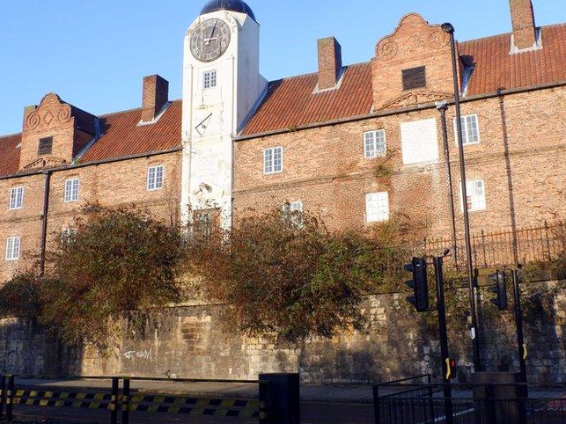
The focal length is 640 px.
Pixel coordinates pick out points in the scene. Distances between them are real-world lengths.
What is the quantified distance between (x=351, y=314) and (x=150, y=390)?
20.3 ft

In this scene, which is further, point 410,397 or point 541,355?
point 541,355

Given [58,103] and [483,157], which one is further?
[58,103]

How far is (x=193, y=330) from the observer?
22.1 m

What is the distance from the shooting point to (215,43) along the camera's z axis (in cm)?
3196

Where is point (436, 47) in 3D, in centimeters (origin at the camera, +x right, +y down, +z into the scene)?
(640, -686, 2637)

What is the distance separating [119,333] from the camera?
23530mm

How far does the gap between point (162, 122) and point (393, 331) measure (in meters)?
20.2

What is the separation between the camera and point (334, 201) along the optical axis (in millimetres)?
26972

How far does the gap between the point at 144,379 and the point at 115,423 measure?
8.51m

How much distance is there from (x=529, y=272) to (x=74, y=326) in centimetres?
1592

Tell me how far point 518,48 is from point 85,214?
21.4 meters

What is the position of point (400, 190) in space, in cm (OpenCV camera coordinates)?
(479, -88, 2581)

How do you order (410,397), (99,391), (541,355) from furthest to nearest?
(541,355), (99,391), (410,397)

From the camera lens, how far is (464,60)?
91.8 ft

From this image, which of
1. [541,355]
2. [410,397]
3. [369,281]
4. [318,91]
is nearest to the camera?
[410,397]

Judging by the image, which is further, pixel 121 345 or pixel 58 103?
pixel 58 103

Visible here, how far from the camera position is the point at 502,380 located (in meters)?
8.81

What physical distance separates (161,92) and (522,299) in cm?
2502

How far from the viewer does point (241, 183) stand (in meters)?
29.3

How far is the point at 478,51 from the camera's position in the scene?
1114 inches

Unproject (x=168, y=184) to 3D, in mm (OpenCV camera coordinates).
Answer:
(-5404, -1321, 30866)

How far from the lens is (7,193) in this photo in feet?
116
